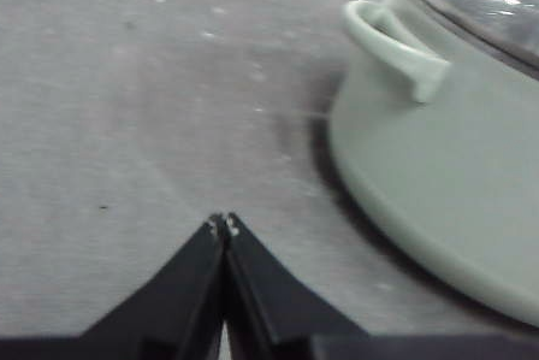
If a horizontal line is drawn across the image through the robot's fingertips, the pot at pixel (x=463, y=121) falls above it.
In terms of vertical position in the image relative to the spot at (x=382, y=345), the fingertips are further up.
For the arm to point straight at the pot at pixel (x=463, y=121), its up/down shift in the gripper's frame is 2 cm down.
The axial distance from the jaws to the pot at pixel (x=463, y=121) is 13 cm.
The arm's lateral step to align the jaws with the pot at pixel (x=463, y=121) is 12 cm right.
